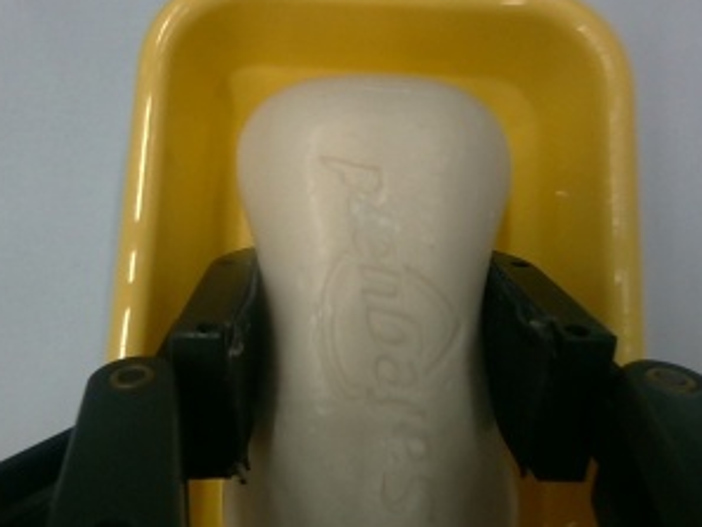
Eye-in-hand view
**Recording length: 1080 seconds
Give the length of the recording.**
1080 seconds

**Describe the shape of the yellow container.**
It is roughly rectangular with rounded corners and a raised rim.

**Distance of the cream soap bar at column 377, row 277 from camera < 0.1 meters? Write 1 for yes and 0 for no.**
1

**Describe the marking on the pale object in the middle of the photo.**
It has raised or pressed lettering running along its length, with curved lines around part of it.

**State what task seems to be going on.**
A black gripper seems to be picking up or placing a bar of soap at a yellow tray.

